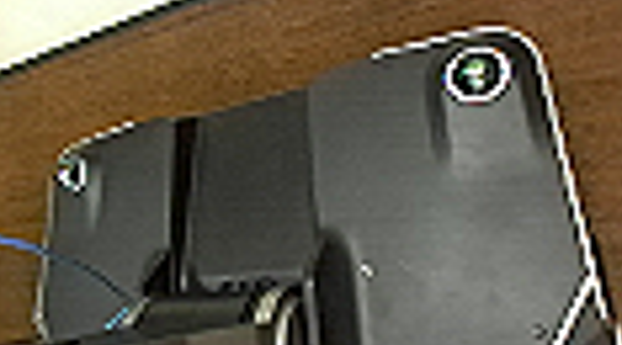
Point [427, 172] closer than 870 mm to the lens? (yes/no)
Yes
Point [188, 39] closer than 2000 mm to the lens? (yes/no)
Yes
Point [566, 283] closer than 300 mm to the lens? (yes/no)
No
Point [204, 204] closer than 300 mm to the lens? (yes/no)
No
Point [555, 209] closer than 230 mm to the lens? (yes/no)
No
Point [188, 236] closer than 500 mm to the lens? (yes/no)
No
